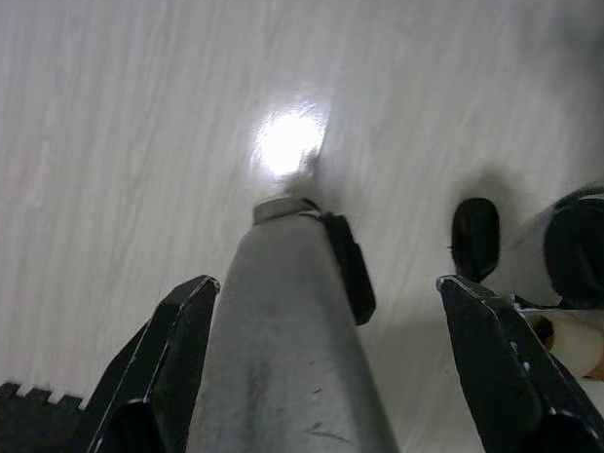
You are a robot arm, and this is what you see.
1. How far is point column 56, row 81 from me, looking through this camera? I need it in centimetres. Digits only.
60.2
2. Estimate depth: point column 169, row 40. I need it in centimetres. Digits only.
59.8
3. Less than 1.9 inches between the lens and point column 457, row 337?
no
